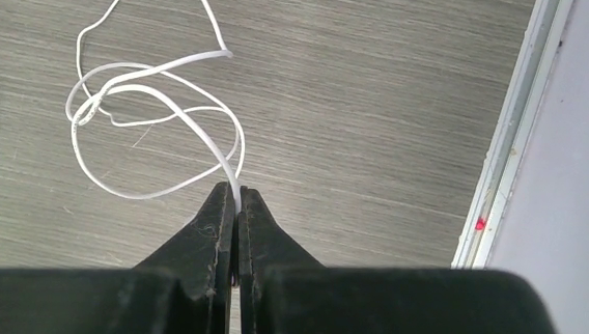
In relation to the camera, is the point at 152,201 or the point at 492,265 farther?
the point at 492,265

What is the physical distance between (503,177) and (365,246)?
12.9cm

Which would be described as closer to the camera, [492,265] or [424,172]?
[424,172]

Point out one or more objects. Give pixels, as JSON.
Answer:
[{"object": "white cable", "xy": [145, 91]}]

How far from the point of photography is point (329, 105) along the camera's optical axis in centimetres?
31.3

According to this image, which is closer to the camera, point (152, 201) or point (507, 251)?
point (152, 201)

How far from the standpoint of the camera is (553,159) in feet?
1.081

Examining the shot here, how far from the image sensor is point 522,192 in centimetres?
35.8

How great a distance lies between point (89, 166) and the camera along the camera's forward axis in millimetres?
307

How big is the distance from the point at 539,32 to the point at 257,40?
0.190 meters

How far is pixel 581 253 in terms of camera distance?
0.297 meters

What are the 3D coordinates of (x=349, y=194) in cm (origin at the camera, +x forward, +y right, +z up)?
(32.7, 3.8, -1.9)

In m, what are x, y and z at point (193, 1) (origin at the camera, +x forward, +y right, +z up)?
(0.291, -0.068, 0.112)

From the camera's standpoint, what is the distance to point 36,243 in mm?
315

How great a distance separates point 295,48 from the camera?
11.94 inches

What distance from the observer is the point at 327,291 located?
3.5 centimetres

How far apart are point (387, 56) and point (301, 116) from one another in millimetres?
71

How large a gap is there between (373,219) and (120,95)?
0.200 metres
